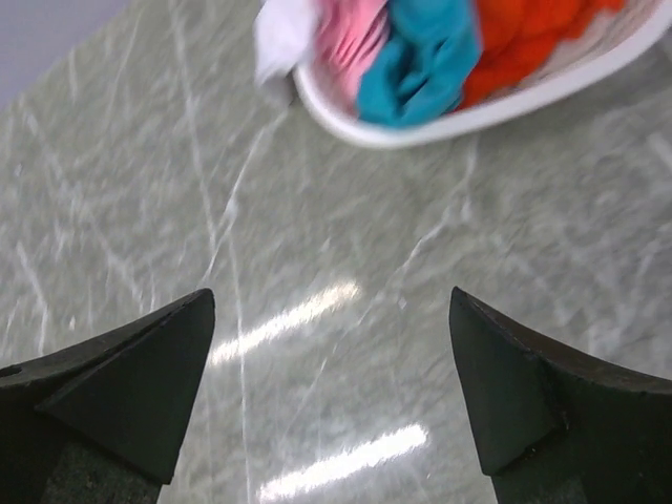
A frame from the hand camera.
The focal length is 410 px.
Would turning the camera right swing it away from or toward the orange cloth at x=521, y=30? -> Toward.
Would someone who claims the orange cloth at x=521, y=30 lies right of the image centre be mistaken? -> No.
